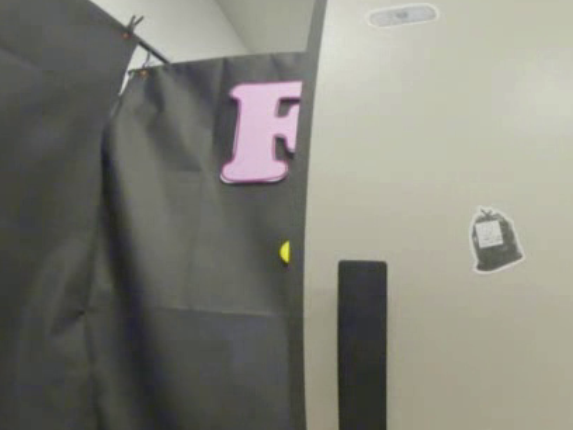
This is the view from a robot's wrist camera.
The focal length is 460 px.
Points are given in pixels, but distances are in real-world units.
distance between the spot at pixel (437, 290) and the spot at pixel (273, 121): 0.946 m.
the spot at pixel (280, 307) range from camera: 0.988 m.
deeper object, the spot at pixel (219, 99) vs the spot at pixel (437, 290): The spot at pixel (219, 99).
